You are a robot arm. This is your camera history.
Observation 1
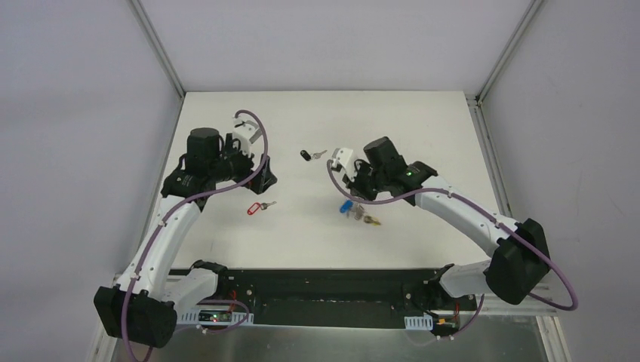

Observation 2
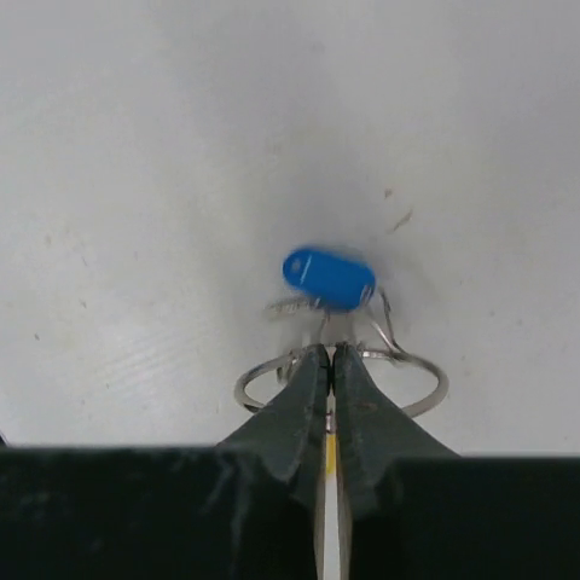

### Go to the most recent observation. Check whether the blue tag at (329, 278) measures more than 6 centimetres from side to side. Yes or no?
no

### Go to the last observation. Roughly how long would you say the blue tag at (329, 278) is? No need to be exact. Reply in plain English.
Roughly 5 centimetres at its longest.

